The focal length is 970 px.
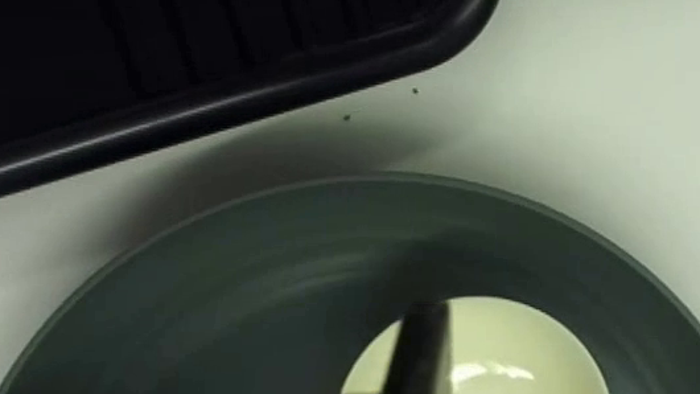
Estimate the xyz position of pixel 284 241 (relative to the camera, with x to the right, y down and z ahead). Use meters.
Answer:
(-0.019, 0.014, 0.305)

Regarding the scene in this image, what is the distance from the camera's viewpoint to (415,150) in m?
0.32

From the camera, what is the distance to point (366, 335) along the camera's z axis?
0.32 m

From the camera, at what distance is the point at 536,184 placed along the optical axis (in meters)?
0.32

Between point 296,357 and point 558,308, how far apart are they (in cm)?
8.7

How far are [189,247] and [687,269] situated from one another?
0.16m

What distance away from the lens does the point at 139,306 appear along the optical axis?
1.001 ft

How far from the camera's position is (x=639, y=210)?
12.41 inches

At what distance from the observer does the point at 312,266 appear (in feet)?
1.03

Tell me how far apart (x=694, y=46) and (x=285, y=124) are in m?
0.14

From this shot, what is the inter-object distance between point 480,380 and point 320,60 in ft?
0.35

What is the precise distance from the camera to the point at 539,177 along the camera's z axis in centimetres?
31.7

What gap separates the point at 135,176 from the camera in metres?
0.33

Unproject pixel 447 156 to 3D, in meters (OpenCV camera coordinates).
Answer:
(0.032, -0.013, 0.319)

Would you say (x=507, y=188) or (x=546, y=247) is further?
(x=507, y=188)

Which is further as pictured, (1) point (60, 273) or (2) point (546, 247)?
(1) point (60, 273)

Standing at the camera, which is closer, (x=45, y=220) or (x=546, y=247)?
(x=546, y=247)

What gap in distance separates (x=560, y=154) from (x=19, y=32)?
0.573 feet

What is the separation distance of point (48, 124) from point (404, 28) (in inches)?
4.67

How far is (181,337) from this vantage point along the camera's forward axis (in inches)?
12.47

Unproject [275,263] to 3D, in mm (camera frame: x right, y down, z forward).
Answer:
(-22, 21, 310)
